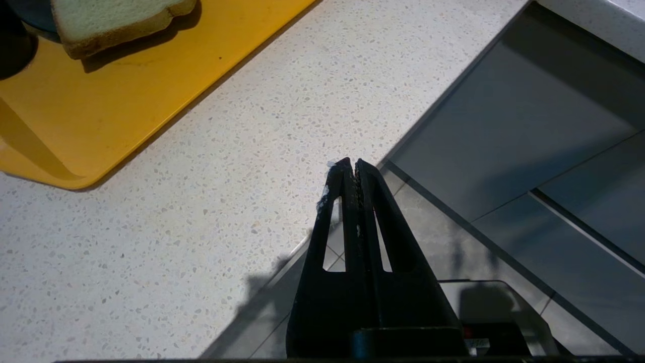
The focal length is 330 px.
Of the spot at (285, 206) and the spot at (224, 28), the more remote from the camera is the spot at (224, 28).
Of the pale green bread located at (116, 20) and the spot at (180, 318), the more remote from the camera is the pale green bread located at (116, 20).
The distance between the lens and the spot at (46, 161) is 28.7 cm.
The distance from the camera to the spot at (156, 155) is 29.3 cm.
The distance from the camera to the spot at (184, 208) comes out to 27.8 cm.
